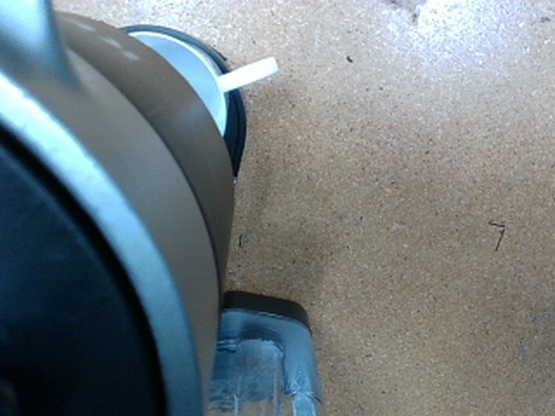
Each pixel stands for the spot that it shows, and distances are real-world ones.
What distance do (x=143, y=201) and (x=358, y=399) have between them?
406mm

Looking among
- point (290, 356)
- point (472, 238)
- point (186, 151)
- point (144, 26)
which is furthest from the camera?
point (472, 238)

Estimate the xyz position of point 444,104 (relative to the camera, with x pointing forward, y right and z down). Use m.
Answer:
(0.371, 0.110, -0.071)

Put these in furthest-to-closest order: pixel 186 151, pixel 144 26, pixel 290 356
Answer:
pixel 290 356, pixel 144 26, pixel 186 151

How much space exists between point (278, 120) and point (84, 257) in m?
0.310

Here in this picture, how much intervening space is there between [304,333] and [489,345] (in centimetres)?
16.0

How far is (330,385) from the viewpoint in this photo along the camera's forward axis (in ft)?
1.419

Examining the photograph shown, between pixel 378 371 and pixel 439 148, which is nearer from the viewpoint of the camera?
pixel 439 148

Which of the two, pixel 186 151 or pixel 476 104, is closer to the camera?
pixel 186 151

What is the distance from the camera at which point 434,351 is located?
0.428 meters

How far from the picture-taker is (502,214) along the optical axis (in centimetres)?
39.7

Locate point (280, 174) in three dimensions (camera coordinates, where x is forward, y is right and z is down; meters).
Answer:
(0.380, -0.005, -0.024)

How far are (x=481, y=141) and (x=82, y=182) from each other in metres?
0.358

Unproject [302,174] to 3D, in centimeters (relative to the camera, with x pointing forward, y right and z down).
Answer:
(38.0, 1.2, -2.4)

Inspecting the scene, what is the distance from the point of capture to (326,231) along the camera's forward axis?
39.4 centimetres

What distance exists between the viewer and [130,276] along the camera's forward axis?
68mm

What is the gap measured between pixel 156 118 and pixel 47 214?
43 millimetres

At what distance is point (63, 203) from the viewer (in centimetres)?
6.5

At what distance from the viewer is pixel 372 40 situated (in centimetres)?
35.7

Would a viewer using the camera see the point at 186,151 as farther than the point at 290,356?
No

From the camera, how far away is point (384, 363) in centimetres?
42.9

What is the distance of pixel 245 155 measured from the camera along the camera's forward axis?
0.374m

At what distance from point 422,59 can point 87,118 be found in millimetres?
326
